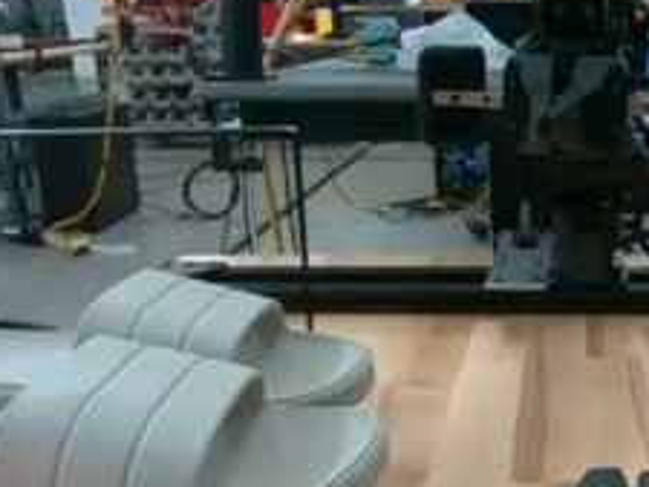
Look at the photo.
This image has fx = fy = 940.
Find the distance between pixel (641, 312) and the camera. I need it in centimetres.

69.1 centimetres

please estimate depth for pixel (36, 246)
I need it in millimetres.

3656 millimetres

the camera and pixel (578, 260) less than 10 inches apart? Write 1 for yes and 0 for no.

0

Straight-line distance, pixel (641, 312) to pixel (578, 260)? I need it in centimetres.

6.5 centimetres

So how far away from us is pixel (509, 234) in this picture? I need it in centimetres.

79.7 centimetres

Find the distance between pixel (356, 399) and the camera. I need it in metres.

0.534 metres

